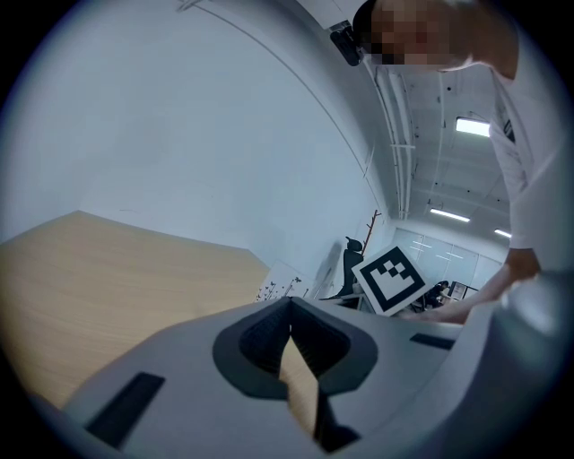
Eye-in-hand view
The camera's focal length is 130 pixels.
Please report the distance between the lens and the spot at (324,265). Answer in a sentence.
From the lens, the spot at (324,265) is about 5.4 ft away.
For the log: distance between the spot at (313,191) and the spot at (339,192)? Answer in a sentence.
From the spot at (313,191) to the spot at (339,192) it is 1.5 ft.
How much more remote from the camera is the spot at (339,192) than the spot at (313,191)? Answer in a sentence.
How much farther the spot at (339,192) is than the spot at (313,191) from the camera: 0.9 ft.
